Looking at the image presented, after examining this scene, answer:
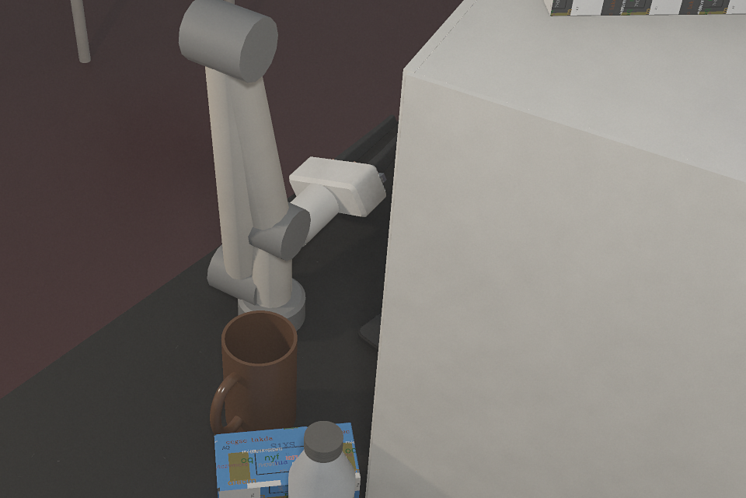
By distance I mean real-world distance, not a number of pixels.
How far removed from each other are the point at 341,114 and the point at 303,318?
153.2cm

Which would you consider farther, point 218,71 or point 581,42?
point 218,71

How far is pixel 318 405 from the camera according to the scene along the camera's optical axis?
3.476ft

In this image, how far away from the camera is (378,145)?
137.5 cm

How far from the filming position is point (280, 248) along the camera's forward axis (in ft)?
3.367

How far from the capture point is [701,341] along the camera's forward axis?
628 mm

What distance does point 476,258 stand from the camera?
2.193 feet

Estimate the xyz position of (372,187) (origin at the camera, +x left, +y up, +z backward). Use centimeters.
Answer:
(0.0, 6.6, -116.9)

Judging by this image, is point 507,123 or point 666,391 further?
point 666,391

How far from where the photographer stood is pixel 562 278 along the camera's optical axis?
647 millimetres

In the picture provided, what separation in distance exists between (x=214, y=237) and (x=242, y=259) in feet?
3.973

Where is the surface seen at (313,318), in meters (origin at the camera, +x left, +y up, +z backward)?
(0.063, -0.074, -1.145)

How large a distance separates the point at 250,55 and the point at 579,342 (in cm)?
34.8

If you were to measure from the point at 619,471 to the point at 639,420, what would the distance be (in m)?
0.056

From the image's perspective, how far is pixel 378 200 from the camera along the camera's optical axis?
1179 millimetres

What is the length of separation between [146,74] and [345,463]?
2.018 m

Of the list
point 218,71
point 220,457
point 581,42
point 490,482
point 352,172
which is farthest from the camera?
point 352,172

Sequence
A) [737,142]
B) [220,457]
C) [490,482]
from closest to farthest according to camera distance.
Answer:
1. [737,142]
2. [490,482]
3. [220,457]

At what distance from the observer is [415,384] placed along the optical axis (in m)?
0.769

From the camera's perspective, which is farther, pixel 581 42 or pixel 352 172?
pixel 352 172

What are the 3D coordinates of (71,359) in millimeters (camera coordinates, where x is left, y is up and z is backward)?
(303, -111, -1085)

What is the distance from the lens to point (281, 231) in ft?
3.353

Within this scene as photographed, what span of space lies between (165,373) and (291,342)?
160mm
